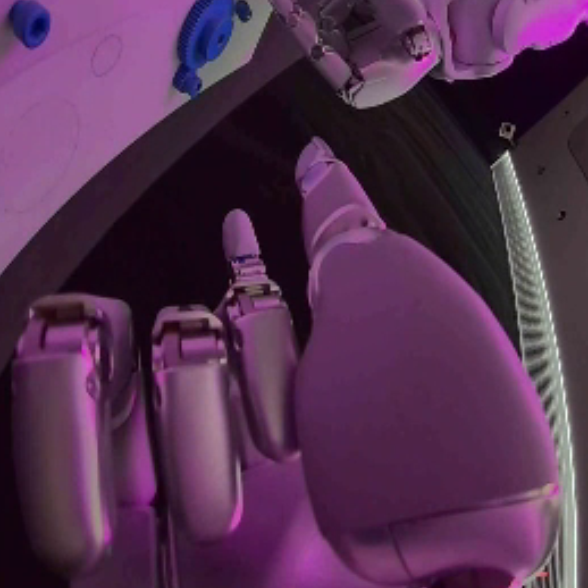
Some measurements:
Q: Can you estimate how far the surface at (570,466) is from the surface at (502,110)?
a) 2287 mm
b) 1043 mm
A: a
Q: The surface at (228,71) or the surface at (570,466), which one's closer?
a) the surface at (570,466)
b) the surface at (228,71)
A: b
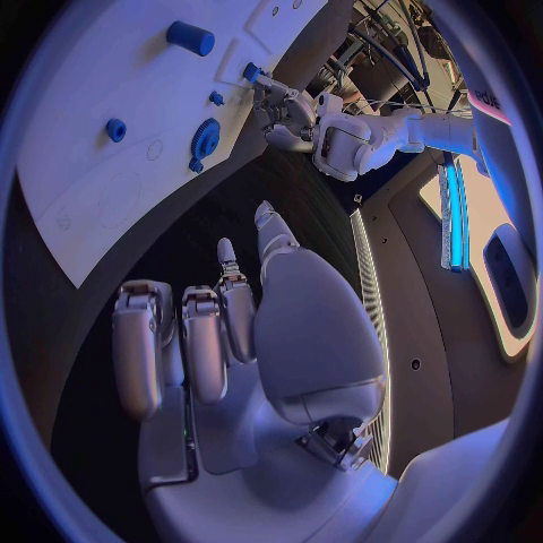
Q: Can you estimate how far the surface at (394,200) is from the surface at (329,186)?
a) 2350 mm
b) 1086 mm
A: b
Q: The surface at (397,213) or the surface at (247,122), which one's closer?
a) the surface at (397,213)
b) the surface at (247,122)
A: b
